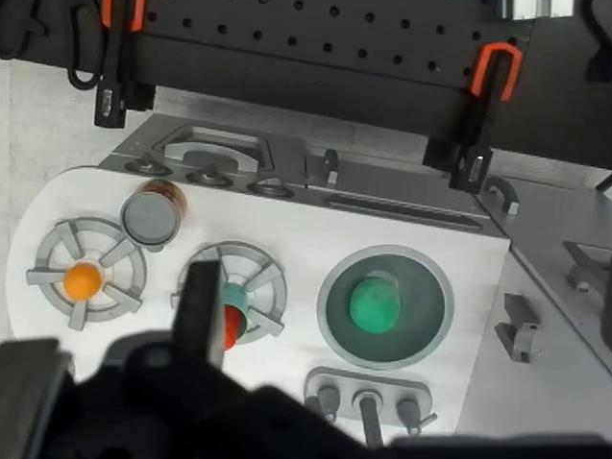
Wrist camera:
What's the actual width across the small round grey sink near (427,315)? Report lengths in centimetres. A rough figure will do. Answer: 16 centimetres.
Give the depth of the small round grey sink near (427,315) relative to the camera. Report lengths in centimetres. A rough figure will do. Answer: 85 centimetres.
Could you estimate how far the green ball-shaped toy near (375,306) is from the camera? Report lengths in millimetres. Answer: 847 millimetres.
